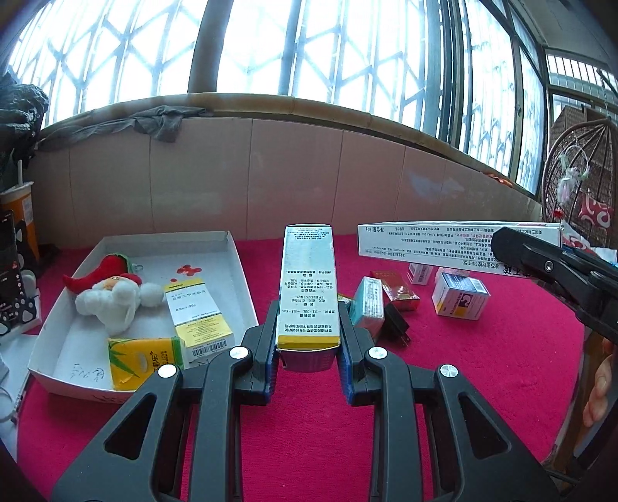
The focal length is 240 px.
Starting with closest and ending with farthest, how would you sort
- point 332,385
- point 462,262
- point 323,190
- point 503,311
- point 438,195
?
point 462,262
point 332,385
point 503,311
point 323,190
point 438,195

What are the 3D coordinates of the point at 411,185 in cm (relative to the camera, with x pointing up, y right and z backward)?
(19.4, 29.9, -61.2)

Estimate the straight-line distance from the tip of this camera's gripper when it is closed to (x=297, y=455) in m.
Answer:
0.12

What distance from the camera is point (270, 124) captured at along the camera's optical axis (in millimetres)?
415

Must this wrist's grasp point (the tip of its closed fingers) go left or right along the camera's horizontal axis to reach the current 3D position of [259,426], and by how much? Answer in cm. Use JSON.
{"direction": "left", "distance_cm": 3.8}

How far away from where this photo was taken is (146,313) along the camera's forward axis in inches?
9.72

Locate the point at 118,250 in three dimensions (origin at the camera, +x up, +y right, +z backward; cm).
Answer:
(0.6, -34.6, -34.0)

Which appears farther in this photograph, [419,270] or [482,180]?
[482,180]

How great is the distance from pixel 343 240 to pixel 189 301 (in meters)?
0.39

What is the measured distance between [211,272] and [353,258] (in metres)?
0.28

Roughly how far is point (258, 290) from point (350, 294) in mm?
140

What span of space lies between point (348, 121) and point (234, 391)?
0.59 meters

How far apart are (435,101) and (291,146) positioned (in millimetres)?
794

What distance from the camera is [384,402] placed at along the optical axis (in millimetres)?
57

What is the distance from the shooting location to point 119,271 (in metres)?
0.26

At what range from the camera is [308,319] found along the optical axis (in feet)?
0.30

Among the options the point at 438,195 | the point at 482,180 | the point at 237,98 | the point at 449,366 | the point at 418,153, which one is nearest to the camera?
the point at 449,366

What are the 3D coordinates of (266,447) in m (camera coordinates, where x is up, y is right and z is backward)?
(-0.155, -0.032, -0.142)

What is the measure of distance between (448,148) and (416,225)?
75.1 centimetres

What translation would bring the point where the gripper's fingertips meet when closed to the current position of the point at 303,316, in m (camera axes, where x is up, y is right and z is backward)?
(0.010, -0.001, 0.038)

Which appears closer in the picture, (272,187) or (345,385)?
(345,385)

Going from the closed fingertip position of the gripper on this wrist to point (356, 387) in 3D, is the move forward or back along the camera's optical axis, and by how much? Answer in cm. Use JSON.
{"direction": "back", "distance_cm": 6.2}

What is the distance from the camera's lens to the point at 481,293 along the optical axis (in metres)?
0.29

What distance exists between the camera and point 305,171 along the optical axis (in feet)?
1.59

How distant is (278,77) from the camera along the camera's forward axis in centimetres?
51.4

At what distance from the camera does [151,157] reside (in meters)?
0.35

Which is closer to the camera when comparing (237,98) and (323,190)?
(237,98)
